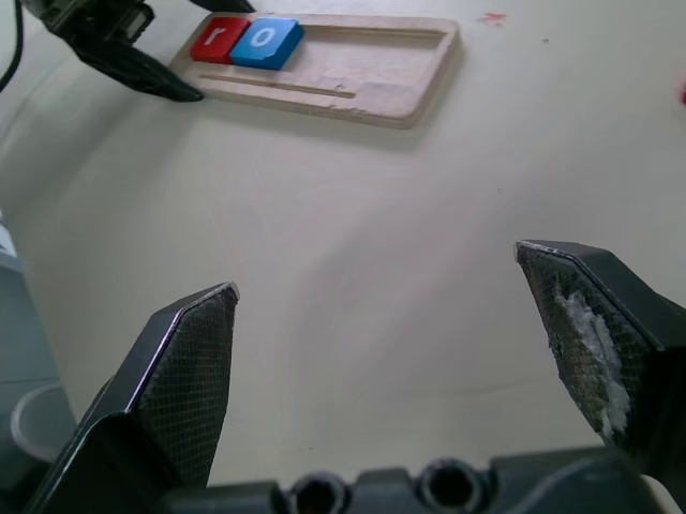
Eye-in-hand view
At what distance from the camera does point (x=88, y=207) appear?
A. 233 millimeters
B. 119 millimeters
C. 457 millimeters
A
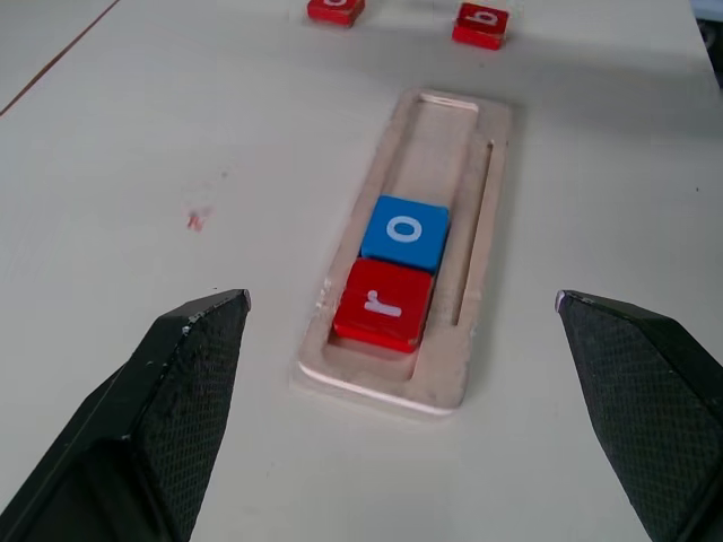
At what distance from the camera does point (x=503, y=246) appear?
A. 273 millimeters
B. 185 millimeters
B
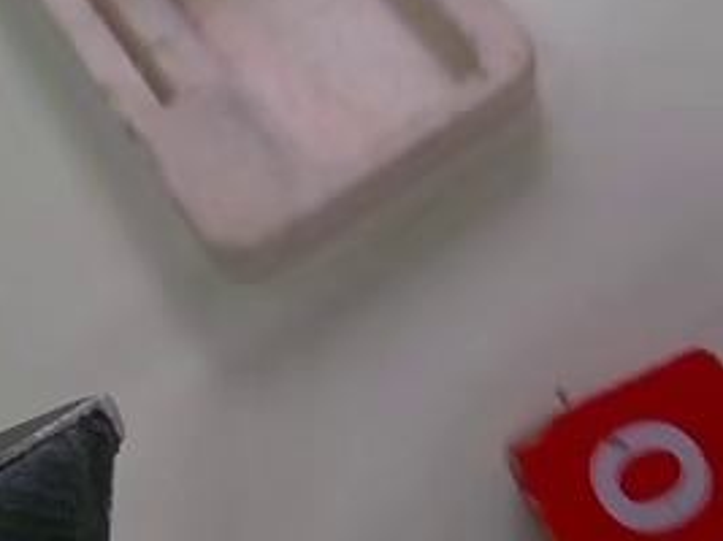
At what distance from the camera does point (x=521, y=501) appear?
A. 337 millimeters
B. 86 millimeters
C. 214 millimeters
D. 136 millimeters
D
